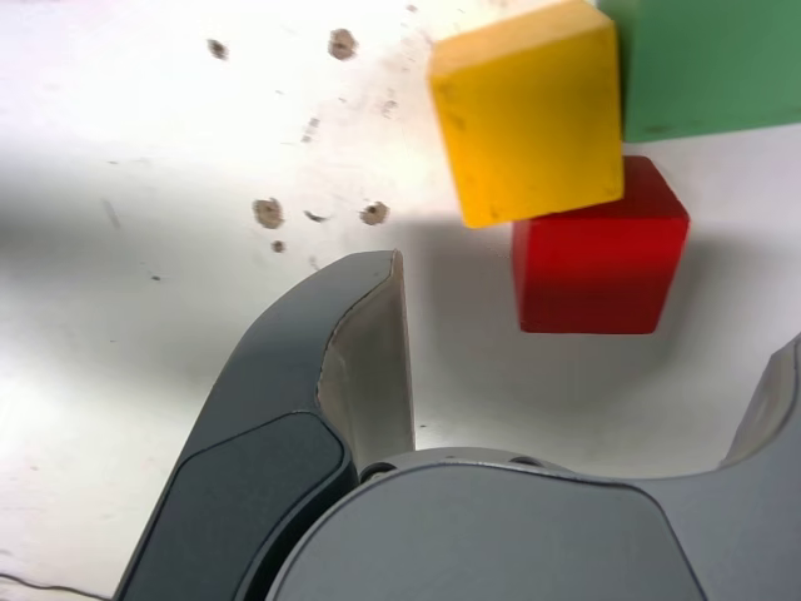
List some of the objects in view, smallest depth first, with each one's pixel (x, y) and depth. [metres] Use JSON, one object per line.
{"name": "green block", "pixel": [690, 68], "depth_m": 0.101}
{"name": "yellow cube", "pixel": [527, 105], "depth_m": 0.108}
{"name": "red cube", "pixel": [608, 268], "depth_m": 0.131}

